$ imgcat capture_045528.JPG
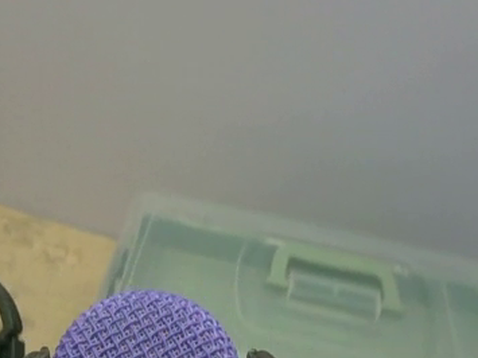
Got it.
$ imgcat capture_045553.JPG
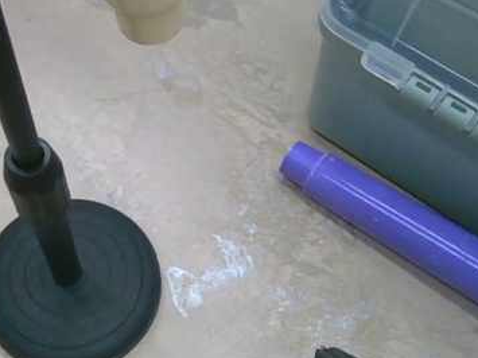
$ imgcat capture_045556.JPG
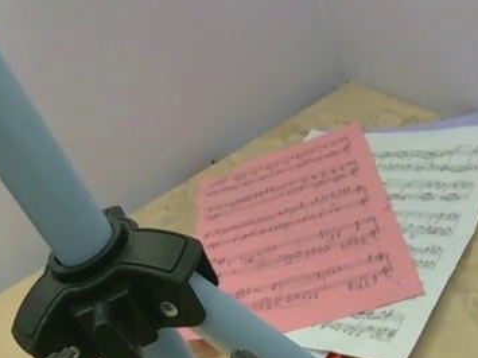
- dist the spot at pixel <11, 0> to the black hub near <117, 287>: 0.569 meters
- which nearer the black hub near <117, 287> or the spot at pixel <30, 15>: the black hub near <117, 287>
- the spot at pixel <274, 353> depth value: 0.177 meters
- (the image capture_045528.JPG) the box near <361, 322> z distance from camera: 0.507 meters
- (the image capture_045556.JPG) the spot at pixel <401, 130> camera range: 0.678 meters
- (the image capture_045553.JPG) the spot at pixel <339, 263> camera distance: 0.382 meters
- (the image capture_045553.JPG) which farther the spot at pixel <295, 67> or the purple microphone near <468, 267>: the spot at pixel <295, 67>
